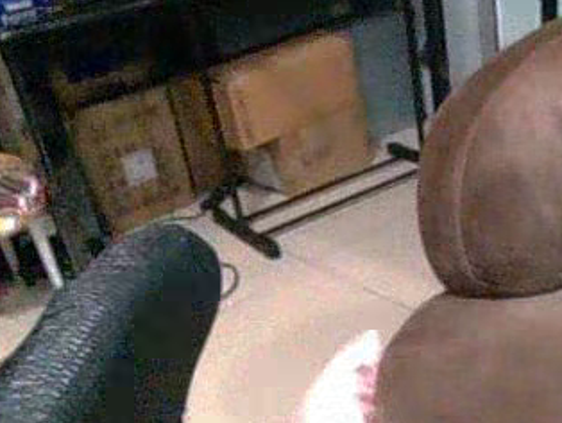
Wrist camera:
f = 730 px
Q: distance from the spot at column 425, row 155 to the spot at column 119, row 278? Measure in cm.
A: 87 cm
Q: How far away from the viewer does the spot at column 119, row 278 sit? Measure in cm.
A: 8 cm
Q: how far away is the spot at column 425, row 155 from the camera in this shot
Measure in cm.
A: 92 cm
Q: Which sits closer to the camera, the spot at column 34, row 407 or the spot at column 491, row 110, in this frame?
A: the spot at column 34, row 407
